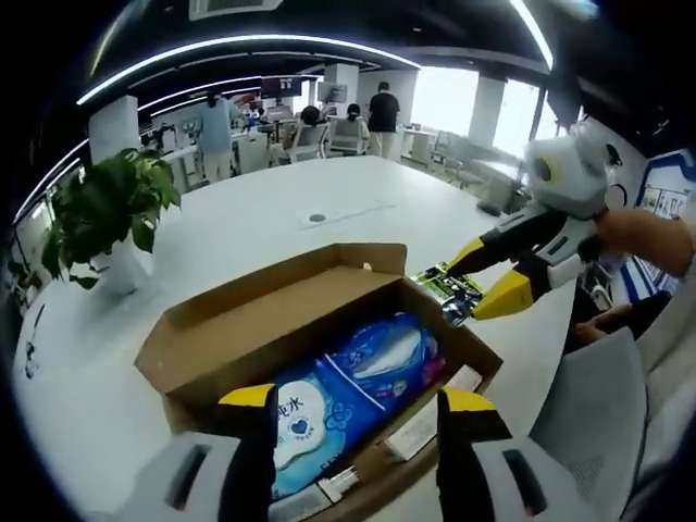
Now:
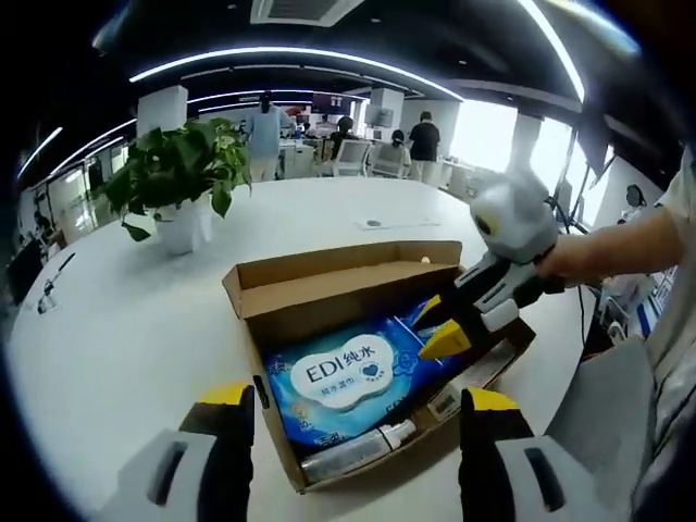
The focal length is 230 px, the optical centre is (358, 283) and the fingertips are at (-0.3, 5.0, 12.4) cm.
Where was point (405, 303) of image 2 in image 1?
[339, 335]
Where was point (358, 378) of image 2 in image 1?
[287, 437]
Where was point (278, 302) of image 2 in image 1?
[202, 365]
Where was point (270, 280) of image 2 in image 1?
[203, 317]
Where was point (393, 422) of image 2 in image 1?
[331, 475]
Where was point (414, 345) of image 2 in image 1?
[349, 390]
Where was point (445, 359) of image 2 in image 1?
[388, 401]
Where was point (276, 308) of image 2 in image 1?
[196, 375]
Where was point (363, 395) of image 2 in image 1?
[295, 454]
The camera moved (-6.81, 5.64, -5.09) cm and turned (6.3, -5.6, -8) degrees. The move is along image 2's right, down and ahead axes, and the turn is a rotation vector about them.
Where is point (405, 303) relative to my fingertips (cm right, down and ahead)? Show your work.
Match in image 1: (339, 335)
Lens distortion: small
With the camera's turn undone = (339, 335) rotated by (-6.3, 5.6, 8) degrees = (352, 360)
Disparity in y = 360 - 303 = 57 px
Pixels from centre = 360 - 283 = 77 px
Depth = (focal length * move down - pixels from centre * move ahead) / disparity = (230 * 5.64 - 77 * (-5.09)) / 57 = (1297.2 - (-391.93)) / 57 = 1689.13 / 57 = 29.6 cm
Right of the camera = (x - centre x) * depth / focal length = (405 - 358) * 29.6 / 230 = 6.0 cm
Down from the camera = (y - centre y) * depth / focal length = (303 - 283) * 29.6 / 230 = 2.6 cm
From the fingertips = (right, down, depth) - fingertips = (6.0, 2.6, 29.6) - (-0.3, 5.0, 12.4) = (6.3, -2.4, 17.2) cm
Is that point where the fingertips would close? no
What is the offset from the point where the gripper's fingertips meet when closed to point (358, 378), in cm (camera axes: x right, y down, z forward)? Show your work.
Match in image 1: (287, 437)
Lens distortion: too large to triangulate
Depth by eye: about 20.9 cm
Right of the camera: about 0.0 cm
Down from the camera: about 9.2 cm
From the fingertips = (right, down, depth) - fingertips = (0.0, 9.2, 20.9) - (-0.3, 5.0, 12.4) = (0.3, 4.2, 8.5) cm
Is that point where the fingertips would close? no
